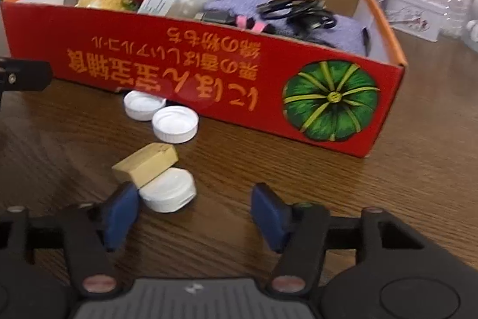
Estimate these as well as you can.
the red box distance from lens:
18.1 cm
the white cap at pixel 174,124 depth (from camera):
20.7 cm
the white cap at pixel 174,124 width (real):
2.9 cm
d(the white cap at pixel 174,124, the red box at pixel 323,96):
9.5 cm
